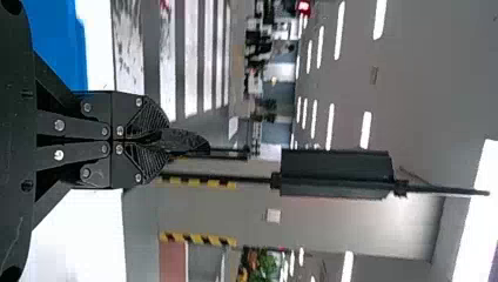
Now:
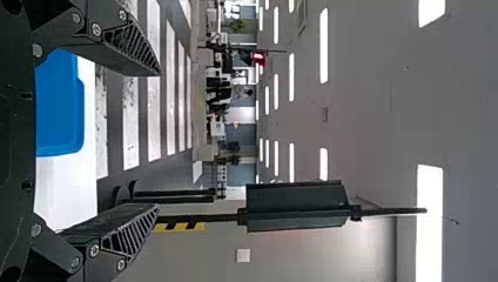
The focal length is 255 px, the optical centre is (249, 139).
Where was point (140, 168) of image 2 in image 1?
[176, 123]
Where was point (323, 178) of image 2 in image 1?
[364, 145]
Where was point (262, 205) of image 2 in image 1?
[297, 170]
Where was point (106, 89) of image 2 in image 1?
[142, 40]
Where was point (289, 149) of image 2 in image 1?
[328, 112]
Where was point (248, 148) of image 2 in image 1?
[285, 107]
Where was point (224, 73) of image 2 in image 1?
[265, 24]
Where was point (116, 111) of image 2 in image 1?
[153, 63]
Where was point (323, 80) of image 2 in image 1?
[376, 36]
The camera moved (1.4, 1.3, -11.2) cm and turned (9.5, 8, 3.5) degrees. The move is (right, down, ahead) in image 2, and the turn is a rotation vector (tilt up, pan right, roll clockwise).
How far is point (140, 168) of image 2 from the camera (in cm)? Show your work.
In image 1: (176, 123)
Lens distortion: small
With the camera's turn undone = (176, 123) rotated by (-9.5, -8, -3.5) degrees = (135, 172)
Parallax in x = 135 - 140 = -5 px, too small to triangulate
Depth: about 286.2 cm
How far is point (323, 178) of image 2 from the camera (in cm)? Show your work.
In image 1: (364, 145)
Lens distortion: small
With the camera's turn undone = (364, 145) rotated by (-9.5, -8, -3.5) degrees = (326, 181)
Parallax in x = 326 - 323 = 3 px, too small to triangulate
Depth: about 444.2 cm
